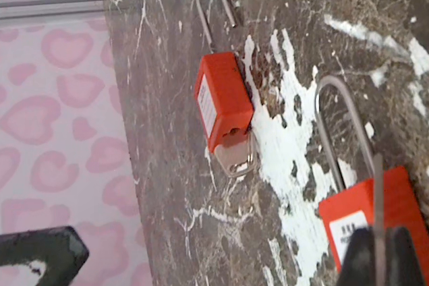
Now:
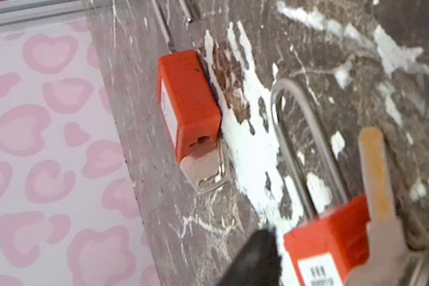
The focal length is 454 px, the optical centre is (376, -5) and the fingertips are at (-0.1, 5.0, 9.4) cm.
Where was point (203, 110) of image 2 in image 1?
[239, 104]
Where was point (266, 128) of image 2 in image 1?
[298, 121]
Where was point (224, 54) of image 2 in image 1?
[264, 56]
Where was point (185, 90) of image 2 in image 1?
[225, 85]
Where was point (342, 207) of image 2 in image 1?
[376, 175]
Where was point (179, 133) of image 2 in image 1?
[217, 123]
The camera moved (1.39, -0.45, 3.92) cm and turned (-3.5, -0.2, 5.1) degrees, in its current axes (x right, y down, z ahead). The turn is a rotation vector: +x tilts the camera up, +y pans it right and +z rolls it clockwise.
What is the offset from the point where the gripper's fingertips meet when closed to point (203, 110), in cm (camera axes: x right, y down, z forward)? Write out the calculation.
Match in image 1: (239, 104)
Lens distortion: small
Corrected for the turn = (239, 104) rotated by (3.5, 0.2, -5.1) degrees = (251, 86)
Shift in x = 251 - 203 = 48 px
Pixels from centre = 251 - 376 = -125 px
Depth = (focal length · move right - pixels from centre · move ahead) / shift = (454 · 1.39 - (-125) · 3.92) / 48 = (631.06 - (-490)) / 48 = 1121.06 / 48 = 23.4 cm
Right of the camera ≈ -8.9 cm
Down from the camera ≈ 5.5 cm
Offset = (right, down, depth) - fingertips = (-8.9, 5.5, 23.4) - (-0.1, 5.0, 9.4) = (-8.8, 0.5, 14.0) cm
Between the fingers? no
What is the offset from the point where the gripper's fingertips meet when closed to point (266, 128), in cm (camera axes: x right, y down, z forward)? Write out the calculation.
Match in image 1: (298, 121)
Lens distortion: small
Corrected for the turn = (298, 121) rotated by (3.5, 0.2, -5.1) degrees = (311, 98)
Shift in x = 311 - 266 = 45 px
Pixels from centre = 311 - 376 = -65 px
Depth = (focal length · move right - pixels from centre · move ahead) / shift = (454 · 1.39 - (-65) · 3.92) / 45 = (631.06 - (-254.8)) / 45 = 885.86 / 45 = 19.7 cm
Right of the camera ≈ -4.8 cm
Down from the camera ≈ 5.4 cm
Offset = (right, down, depth) - fingertips = (-4.8, 5.4, 19.7) - (-0.1, 5.0, 9.4) = (-4.7, 0.4, 10.3) cm
Between the fingers? no
